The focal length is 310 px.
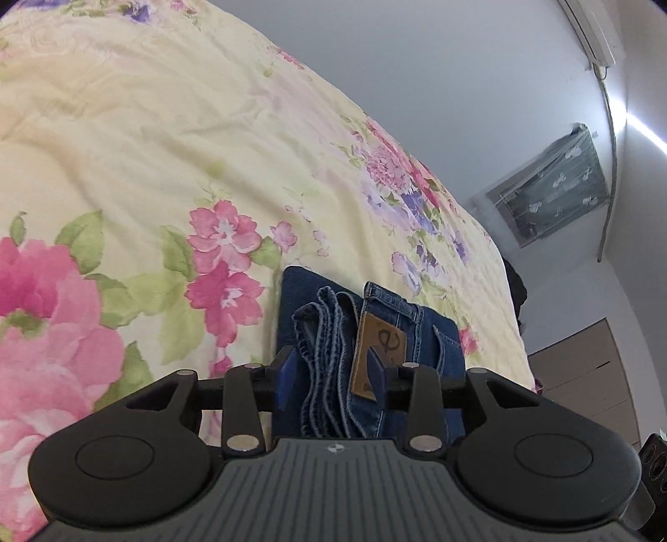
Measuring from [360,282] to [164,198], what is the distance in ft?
0.728

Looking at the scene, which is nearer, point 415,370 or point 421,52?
point 415,370

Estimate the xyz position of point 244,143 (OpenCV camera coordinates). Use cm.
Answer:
(-9.9, -15.0, 31.0)

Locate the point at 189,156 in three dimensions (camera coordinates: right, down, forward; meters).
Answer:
(-0.132, -0.112, 0.246)

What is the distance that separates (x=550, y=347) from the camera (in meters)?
2.491

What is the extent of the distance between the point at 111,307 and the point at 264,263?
139 millimetres

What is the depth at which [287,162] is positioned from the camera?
0.354m

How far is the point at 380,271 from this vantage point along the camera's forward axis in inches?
15.12

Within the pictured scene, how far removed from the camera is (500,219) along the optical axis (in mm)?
2224

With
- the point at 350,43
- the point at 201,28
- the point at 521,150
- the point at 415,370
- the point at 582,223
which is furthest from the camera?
the point at 582,223

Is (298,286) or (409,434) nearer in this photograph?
(409,434)

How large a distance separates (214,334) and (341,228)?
21.8 cm

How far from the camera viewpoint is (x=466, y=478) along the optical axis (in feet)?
0.153

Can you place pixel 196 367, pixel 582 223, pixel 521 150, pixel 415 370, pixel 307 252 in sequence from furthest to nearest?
pixel 582 223
pixel 521 150
pixel 307 252
pixel 196 367
pixel 415 370

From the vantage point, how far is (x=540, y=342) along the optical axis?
2.599 metres

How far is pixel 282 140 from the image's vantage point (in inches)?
14.55

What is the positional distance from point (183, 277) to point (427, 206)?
0.560 m

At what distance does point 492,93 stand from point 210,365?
2008mm

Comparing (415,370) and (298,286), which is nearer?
(415,370)

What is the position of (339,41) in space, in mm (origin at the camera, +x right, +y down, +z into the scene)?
(28, -1236, 1272)

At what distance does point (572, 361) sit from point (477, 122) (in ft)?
7.562

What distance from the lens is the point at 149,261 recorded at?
0.189 m

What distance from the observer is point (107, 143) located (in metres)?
0.187
